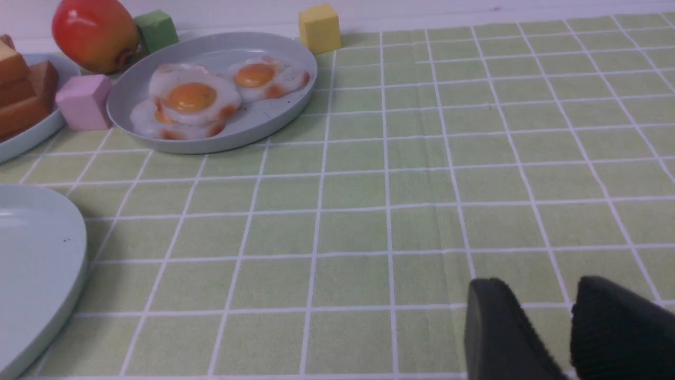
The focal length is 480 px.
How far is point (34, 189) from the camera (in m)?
0.348
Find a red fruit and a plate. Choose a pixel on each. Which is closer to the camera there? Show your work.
Red fruit: pixel (95, 30), depth ≈ 45.0 cm
Plate: pixel (219, 50), depth ≈ 50.2 cm
Depths: 45.0 < 50.2
Closer: red fruit
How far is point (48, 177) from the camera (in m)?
0.382
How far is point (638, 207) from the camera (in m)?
0.309
